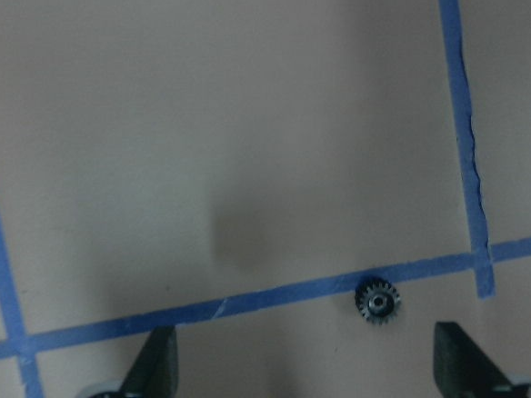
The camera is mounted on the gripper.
Question: What is the lateral distance, with direction, from the gripper tips to the bearing gear?
Answer: Laterally, the bearing gear lies away from the gripper tips by 4.3cm right.

Question: In the direction the gripper is pointing, how far off is the bearing gear?
Answer: Looking down the gripper's axis, the fingertips are behind the bearing gear by 5.7cm.

